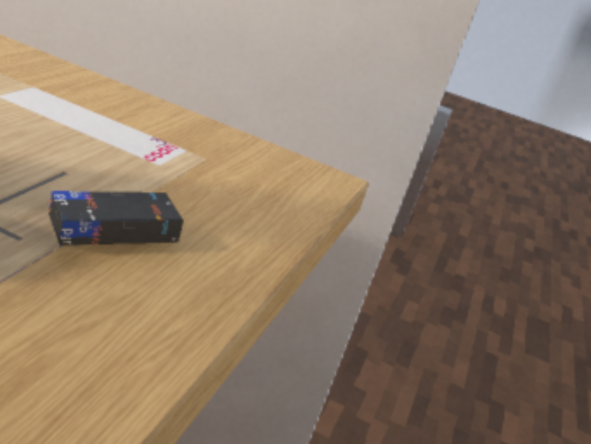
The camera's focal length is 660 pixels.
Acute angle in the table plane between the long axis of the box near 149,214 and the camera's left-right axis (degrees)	29 deg
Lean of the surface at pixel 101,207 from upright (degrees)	90 deg
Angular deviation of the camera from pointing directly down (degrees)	64 deg
